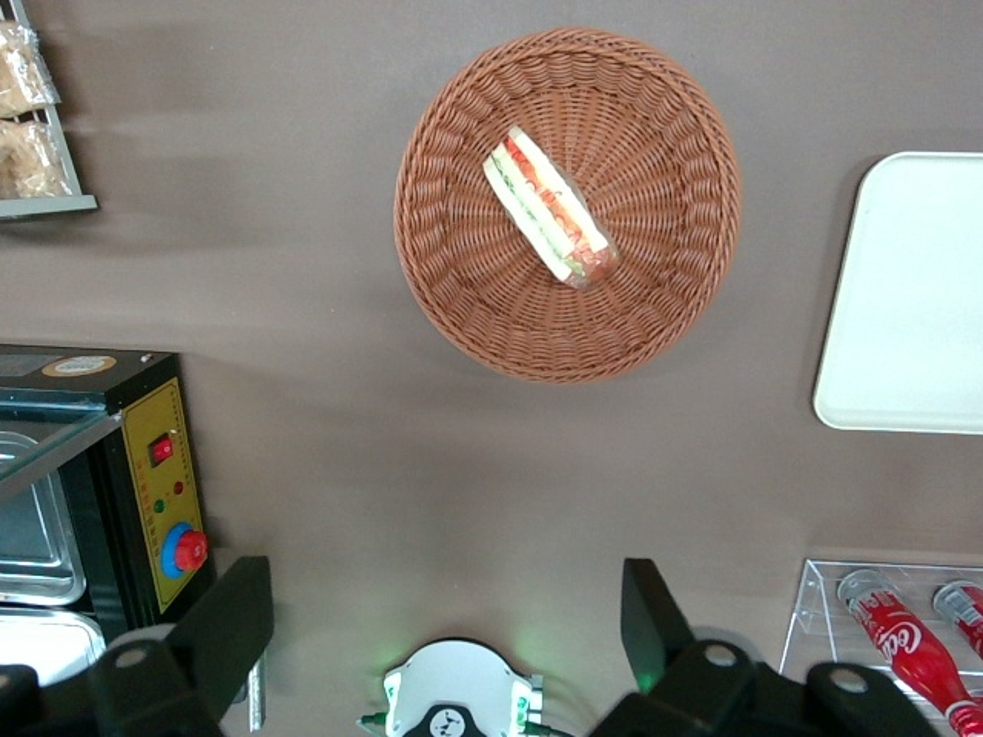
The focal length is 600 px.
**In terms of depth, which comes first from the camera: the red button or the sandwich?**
The sandwich.

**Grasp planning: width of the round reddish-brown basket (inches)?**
About 11.4 inches.

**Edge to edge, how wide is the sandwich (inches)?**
About 2.0 inches.

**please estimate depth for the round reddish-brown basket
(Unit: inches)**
About 22.5 inches.

